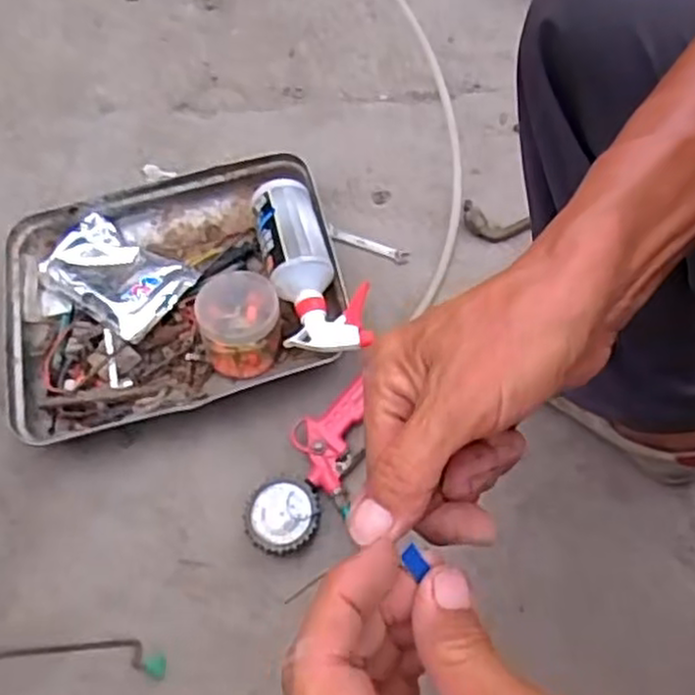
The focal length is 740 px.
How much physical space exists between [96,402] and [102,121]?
427 mm

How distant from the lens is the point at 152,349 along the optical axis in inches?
33.27

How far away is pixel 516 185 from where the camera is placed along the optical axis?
2.918ft

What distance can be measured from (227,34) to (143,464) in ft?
2.085

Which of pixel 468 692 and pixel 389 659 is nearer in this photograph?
pixel 468 692

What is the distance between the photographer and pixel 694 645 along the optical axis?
68.8 centimetres

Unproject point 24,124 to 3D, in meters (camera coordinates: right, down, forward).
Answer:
(-0.441, -0.311, 1.024)

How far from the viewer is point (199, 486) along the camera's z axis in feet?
2.616

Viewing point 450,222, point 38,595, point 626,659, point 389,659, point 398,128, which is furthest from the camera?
point 398,128

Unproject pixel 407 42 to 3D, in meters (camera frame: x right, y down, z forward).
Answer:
(0.087, -0.440, 1.016)

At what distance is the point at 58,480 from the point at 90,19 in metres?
0.682

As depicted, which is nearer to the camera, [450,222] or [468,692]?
[468,692]

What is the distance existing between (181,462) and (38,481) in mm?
145

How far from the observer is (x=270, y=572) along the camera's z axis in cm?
75.7

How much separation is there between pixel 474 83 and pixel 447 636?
34.38 inches

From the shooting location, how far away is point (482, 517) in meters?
0.294

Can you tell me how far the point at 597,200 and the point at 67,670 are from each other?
66.5 cm

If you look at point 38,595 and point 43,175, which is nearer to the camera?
point 38,595

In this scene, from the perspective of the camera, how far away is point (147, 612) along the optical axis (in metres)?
0.752

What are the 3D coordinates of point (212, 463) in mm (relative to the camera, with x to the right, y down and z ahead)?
(-136, 114, 804)

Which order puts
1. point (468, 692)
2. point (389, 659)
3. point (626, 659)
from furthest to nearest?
point (626, 659) → point (389, 659) → point (468, 692)

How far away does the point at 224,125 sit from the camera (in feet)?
3.259

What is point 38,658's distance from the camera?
750mm
